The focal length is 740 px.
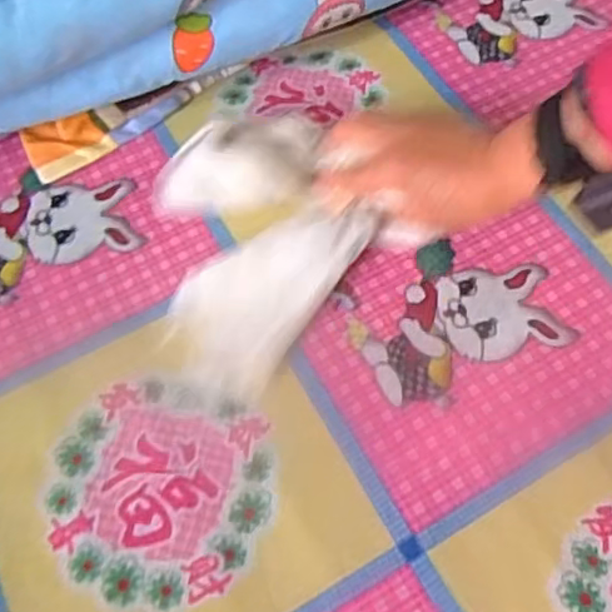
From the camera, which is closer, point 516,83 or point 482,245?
point 482,245

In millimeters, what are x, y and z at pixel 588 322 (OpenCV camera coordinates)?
(189, 11, 496)

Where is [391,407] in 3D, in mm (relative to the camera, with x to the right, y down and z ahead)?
(54, 64, 477)

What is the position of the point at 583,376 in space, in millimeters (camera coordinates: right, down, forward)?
(179, 45, 480)

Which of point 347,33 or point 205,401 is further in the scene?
point 347,33

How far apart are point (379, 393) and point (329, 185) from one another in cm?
15.3

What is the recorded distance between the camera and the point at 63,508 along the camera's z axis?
1.486ft

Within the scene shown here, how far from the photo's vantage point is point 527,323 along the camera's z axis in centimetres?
50.0

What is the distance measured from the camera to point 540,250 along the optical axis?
20.49 inches

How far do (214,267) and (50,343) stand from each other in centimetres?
12.0

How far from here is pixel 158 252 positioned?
1.760ft

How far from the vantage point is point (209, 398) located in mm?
486

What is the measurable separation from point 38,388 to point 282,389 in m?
0.158

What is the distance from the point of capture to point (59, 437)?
47.5cm

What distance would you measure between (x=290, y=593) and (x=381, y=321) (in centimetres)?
18.0

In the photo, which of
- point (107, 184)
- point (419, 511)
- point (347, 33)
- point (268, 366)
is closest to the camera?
point (419, 511)

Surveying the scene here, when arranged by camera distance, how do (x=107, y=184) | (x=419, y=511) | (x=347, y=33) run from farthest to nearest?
(x=347, y=33) → (x=107, y=184) → (x=419, y=511)

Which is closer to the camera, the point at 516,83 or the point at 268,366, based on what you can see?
the point at 268,366

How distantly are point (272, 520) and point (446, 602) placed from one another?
0.108 meters

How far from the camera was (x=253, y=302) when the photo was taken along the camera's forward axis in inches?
20.20

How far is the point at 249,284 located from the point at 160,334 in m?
0.069

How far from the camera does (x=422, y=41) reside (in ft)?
2.067

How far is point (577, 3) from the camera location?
25.33 inches
